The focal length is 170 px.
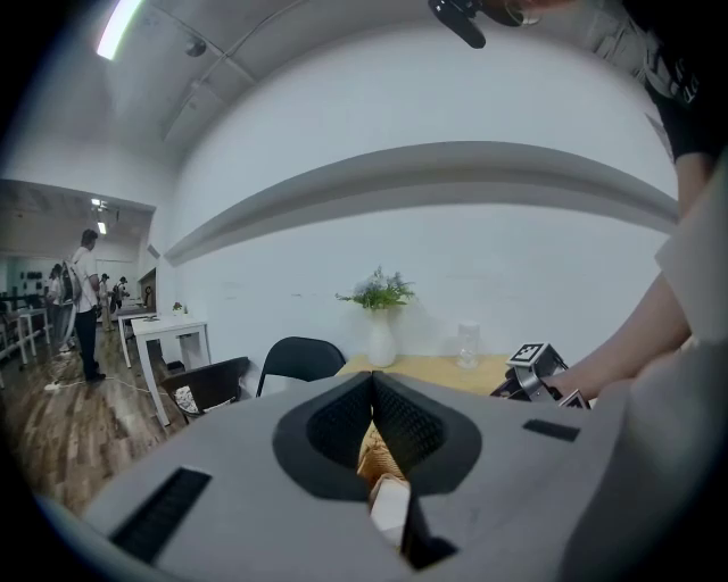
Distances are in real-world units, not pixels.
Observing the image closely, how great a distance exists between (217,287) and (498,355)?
169.7cm

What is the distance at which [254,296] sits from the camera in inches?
35.30

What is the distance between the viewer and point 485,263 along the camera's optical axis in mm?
538

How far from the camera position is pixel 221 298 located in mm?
1027

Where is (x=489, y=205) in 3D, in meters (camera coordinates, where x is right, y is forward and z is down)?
(0.460, 0.524, -0.314)

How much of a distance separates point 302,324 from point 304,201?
1.993 ft

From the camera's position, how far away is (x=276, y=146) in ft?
2.150

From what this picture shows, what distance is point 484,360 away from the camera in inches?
19.77

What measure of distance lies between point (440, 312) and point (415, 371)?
0.228 m

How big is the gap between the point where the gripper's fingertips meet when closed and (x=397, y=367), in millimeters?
489

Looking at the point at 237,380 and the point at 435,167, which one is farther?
the point at 237,380

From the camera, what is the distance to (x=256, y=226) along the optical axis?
89.7 centimetres

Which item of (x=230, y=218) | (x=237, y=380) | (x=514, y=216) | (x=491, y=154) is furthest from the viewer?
(x=230, y=218)

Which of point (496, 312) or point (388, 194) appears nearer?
point (496, 312)

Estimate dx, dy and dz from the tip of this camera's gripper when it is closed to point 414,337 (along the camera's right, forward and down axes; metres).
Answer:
(0.174, 0.513, 0.129)

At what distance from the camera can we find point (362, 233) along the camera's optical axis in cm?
68.3

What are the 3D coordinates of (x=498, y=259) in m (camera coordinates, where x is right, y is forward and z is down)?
(0.473, 0.522, -0.105)

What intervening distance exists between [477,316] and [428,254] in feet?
0.948

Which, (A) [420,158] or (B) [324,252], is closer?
(A) [420,158]

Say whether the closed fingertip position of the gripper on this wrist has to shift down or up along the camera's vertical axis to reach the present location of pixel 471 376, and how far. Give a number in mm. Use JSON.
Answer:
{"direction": "down", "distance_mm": 207}

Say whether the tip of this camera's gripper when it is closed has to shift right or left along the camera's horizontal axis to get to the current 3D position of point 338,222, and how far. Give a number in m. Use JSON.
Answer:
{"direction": "left", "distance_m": 0.131}

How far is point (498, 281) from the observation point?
523mm

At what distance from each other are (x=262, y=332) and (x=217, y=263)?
0.705m

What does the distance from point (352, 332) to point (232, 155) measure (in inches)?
54.45

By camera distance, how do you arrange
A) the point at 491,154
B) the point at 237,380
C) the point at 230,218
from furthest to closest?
the point at 230,218 > the point at 237,380 > the point at 491,154

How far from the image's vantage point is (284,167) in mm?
625

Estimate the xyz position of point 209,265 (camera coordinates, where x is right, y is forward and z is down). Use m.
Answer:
(-1.261, 1.095, -0.190)
